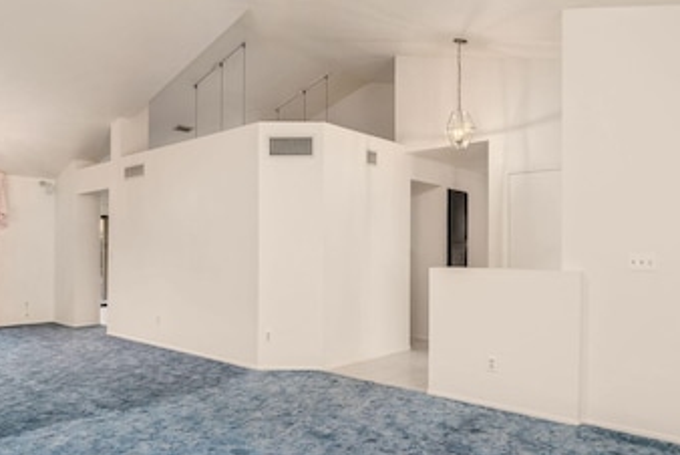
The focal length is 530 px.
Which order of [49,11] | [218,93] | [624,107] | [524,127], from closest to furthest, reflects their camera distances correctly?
[624,107] < [49,11] < [524,127] < [218,93]

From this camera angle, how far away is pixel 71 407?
13.1ft

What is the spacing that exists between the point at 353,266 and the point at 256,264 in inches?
43.7

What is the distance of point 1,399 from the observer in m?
4.13

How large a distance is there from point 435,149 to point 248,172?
235 centimetres

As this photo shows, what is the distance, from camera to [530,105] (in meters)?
6.18

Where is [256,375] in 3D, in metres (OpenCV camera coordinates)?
(-0.88, 1.52, 5.28)

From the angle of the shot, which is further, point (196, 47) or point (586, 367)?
point (196, 47)

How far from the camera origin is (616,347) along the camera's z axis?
13.4 ft

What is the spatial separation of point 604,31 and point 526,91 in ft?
6.37

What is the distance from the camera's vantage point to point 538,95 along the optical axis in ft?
20.1

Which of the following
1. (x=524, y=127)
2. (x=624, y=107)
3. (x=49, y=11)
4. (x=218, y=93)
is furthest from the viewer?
(x=218, y=93)

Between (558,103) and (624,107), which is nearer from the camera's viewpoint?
(624,107)

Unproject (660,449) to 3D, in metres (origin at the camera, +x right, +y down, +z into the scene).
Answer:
(2.06, 1.47, 3.66)

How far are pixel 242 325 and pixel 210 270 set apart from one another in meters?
0.84

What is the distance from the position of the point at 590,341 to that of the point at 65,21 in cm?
579

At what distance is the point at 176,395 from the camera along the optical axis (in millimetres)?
4449

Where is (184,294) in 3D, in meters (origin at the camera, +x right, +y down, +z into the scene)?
(-2.02, 0.87, 6.52)

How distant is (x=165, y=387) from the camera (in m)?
4.71

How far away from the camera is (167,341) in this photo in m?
6.69

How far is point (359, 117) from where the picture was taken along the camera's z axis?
8888 millimetres

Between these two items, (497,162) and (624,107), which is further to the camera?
(497,162)

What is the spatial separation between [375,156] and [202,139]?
209 centimetres
